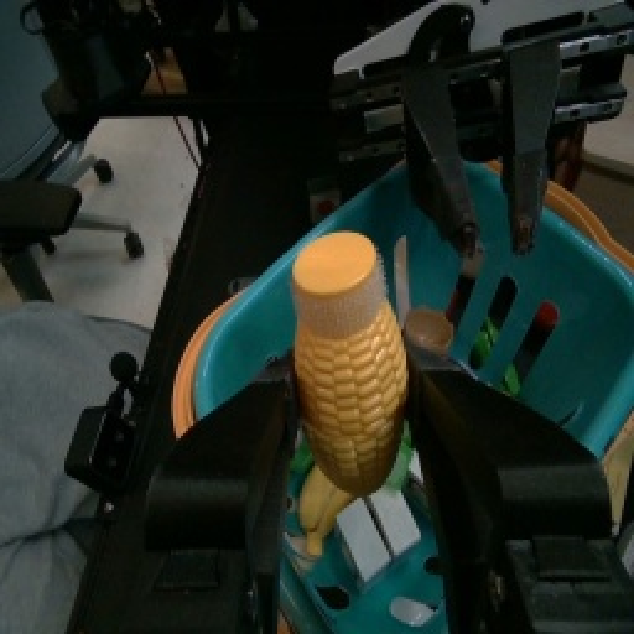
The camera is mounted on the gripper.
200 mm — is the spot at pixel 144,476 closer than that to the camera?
no
